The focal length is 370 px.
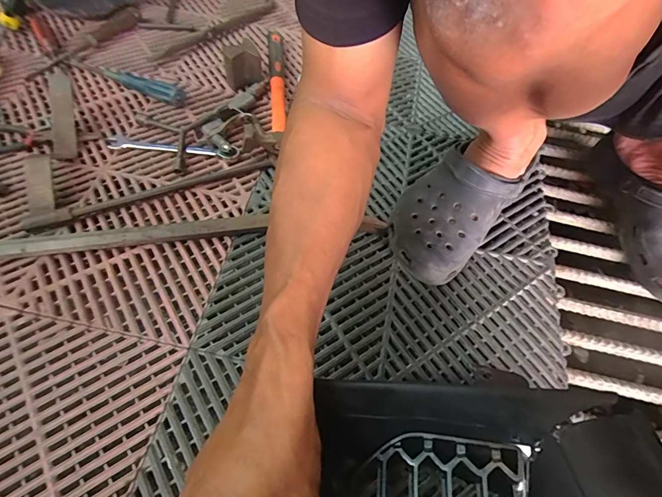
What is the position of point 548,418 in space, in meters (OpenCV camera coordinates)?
(0.157, 0.122, 0.268)

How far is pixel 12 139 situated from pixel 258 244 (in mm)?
399

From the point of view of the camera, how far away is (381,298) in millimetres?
434

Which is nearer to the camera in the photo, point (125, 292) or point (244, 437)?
point (244, 437)

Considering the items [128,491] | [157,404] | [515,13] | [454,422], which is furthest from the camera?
[157,404]

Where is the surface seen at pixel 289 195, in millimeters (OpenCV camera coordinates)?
(-31, -40, 283)

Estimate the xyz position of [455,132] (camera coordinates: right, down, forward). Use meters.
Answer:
(0.198, -0.183, 0.590)

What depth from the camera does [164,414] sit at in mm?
353

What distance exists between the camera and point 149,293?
0.414 metres

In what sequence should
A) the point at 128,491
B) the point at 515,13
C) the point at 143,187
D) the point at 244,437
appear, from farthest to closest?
1. the point at 143,187
2. the point at 128,491
3. the point at 244,437
4. the point at 515,13

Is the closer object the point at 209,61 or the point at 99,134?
the point at 99,134

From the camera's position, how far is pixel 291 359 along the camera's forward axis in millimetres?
243

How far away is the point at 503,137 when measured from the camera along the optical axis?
1.289 ft

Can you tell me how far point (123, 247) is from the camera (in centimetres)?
43.5

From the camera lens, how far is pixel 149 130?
0.539m

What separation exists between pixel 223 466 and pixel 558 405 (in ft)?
0.767

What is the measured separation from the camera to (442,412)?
0.288m

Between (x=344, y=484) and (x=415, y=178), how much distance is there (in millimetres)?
390

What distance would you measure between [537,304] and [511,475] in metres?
0.226

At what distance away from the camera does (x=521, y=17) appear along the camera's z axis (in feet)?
0.446

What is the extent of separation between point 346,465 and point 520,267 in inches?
12.37

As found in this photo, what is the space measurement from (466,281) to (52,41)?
2.577 ft

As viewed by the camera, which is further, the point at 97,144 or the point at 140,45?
the point at 140,45
